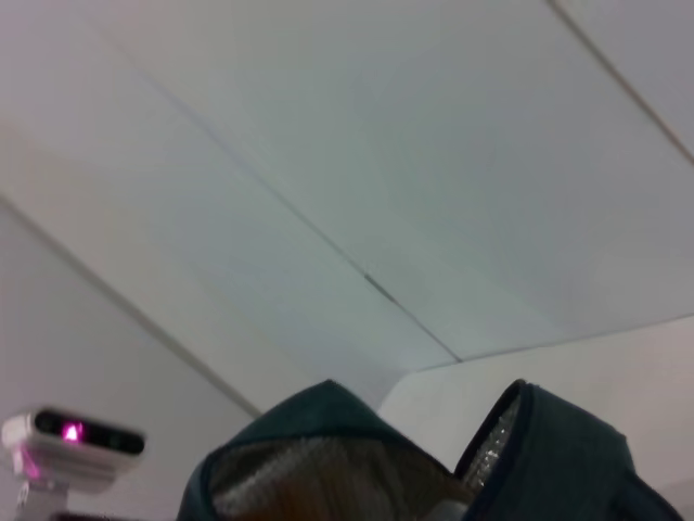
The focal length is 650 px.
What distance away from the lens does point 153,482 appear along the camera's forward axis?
1296 mm

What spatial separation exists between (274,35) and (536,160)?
0.205 m

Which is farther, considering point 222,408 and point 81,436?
point 222,408

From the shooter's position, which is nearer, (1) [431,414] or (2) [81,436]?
(2) [81,436]

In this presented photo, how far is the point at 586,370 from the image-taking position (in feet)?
1.798

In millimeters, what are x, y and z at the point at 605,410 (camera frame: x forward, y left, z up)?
(494, -188, -111)

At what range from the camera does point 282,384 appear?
3.517 feet

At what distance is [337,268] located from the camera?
68.9 cm

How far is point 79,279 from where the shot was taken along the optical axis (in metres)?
1.289

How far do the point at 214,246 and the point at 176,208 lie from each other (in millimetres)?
65

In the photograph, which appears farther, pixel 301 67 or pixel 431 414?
pixel 431 414

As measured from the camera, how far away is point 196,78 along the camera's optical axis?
0.566 m

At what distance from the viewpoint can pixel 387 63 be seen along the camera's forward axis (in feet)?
1.443

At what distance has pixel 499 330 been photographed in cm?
63.1

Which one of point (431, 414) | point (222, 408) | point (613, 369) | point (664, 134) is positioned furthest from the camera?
point (222, 408)

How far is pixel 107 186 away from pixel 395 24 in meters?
0.557

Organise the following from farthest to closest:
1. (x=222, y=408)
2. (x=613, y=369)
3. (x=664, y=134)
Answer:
(x=222, y=408), (x=613, y=369), (x=664, y=134)

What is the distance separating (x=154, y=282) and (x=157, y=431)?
418 millimetres

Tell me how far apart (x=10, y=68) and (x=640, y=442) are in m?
0.738

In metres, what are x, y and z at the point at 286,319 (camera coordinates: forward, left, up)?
(0.865, 0.089, -0.075)

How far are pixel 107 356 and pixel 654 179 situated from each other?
113.0 centimetres

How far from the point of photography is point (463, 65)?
0.411 meters

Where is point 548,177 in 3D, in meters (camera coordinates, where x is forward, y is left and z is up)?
(0.450, -0.132, 0.058)
